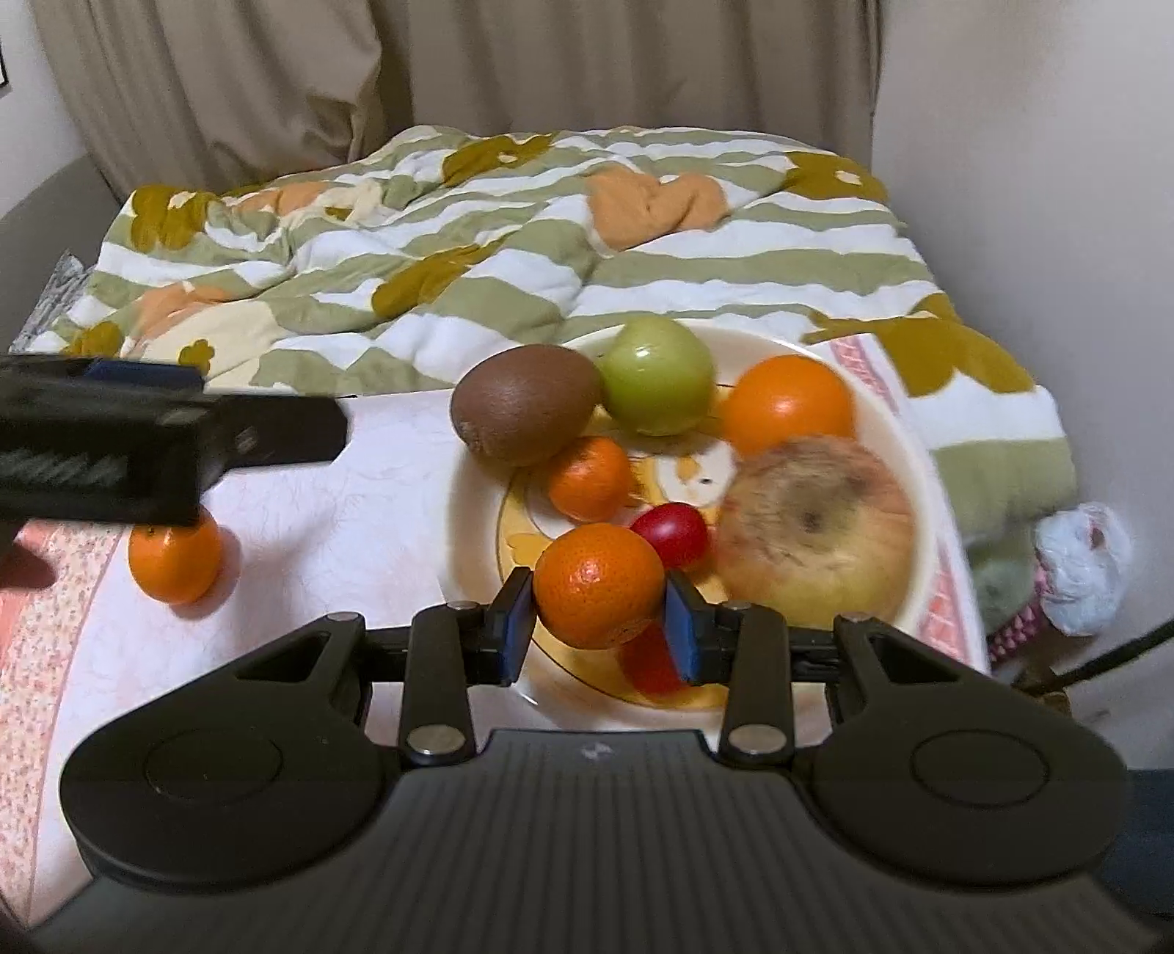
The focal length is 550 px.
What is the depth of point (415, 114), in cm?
111.9
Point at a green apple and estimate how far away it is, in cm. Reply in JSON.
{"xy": [656, 374], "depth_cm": 22.8}
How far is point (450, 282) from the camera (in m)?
0.651
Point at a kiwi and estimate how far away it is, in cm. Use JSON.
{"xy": [525, 404], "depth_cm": 20.3}
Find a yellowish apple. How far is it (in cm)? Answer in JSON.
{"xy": [815, 535], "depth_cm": 15.5}
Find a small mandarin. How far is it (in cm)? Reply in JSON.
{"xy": [591, 478], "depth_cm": 21.6}
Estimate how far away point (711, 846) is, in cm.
4.1
